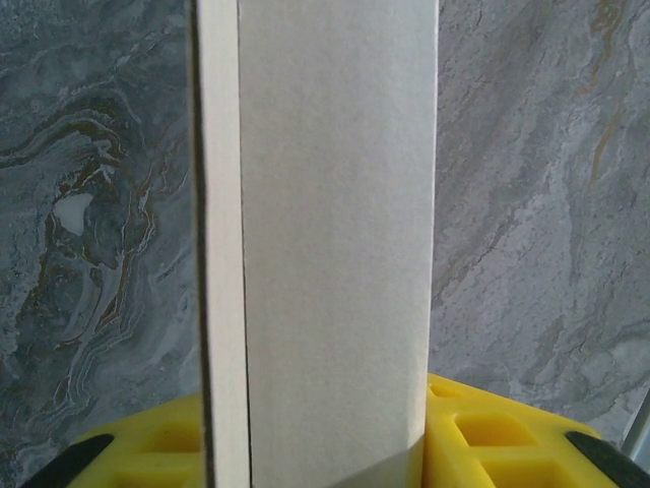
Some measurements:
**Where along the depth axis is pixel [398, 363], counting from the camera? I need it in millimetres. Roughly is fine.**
Approximately 65 mm.

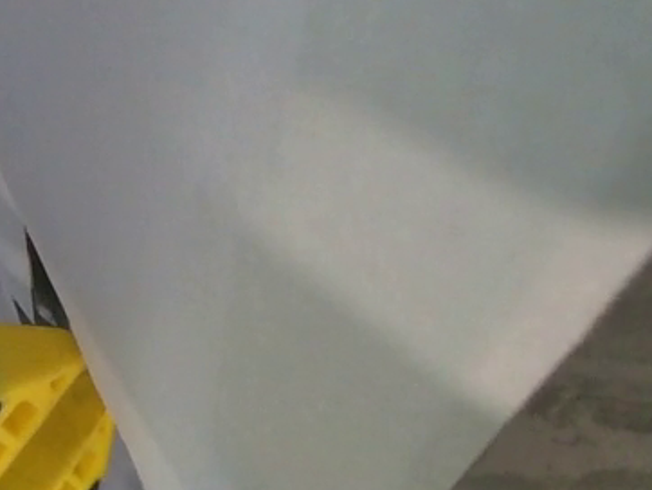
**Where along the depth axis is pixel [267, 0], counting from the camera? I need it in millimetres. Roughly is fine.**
Approximately 63 mm.

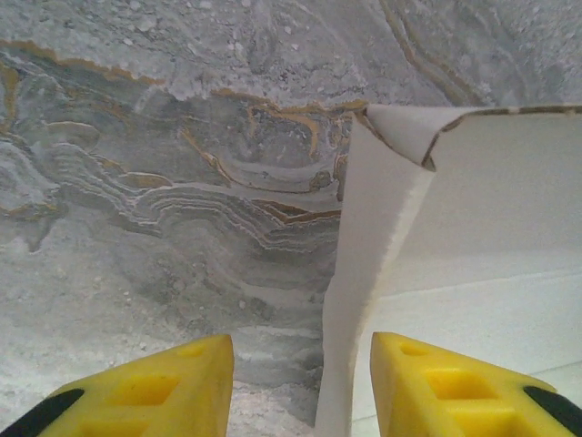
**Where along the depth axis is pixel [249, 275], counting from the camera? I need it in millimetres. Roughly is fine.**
Approximately 136 mm.

